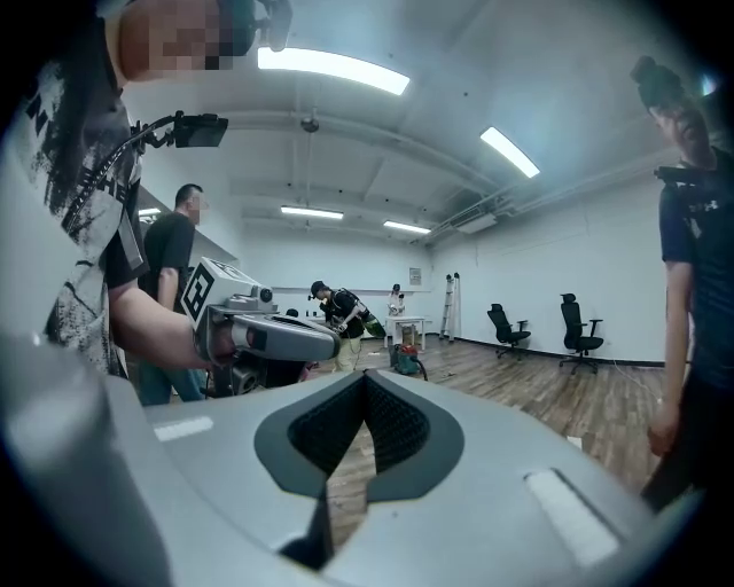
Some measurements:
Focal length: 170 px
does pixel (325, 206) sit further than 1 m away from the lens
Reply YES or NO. YES
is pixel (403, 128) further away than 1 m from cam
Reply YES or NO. YES
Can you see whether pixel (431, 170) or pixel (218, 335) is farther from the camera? pixel (431, 170)
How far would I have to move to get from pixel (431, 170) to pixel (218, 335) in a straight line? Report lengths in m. approximately 3.63 m
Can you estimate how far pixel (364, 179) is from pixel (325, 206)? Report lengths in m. approximately 1.01 m
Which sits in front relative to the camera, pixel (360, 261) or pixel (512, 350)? pixel (512, 350)
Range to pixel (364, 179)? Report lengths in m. approximately 3.03 m
